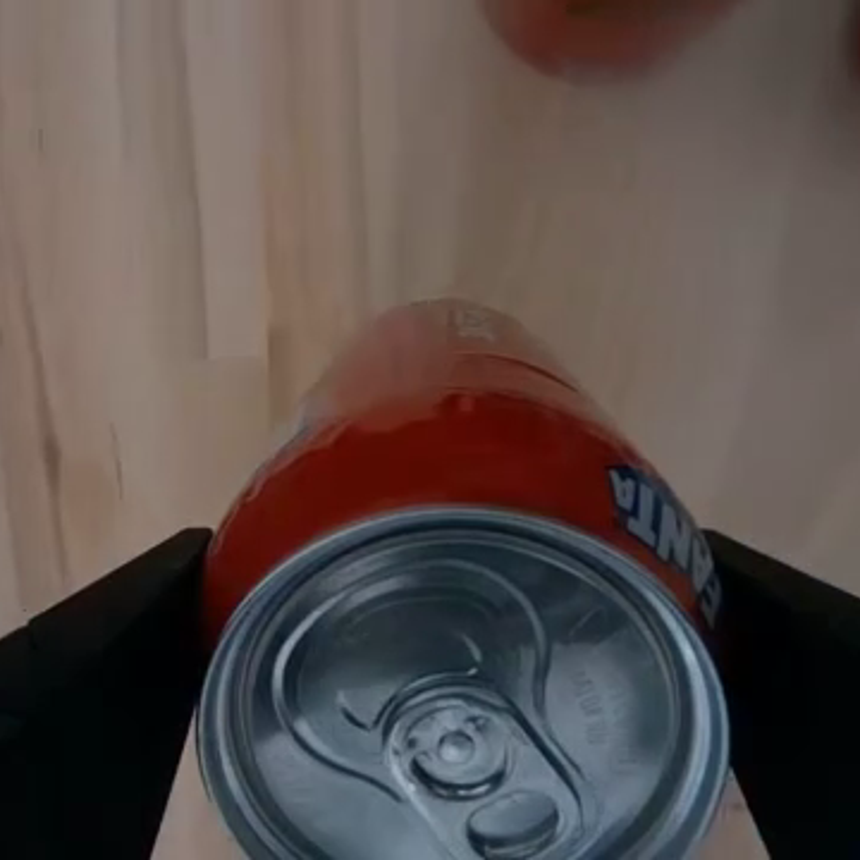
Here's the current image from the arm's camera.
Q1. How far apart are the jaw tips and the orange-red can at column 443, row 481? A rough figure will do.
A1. That's about 0.04 m.

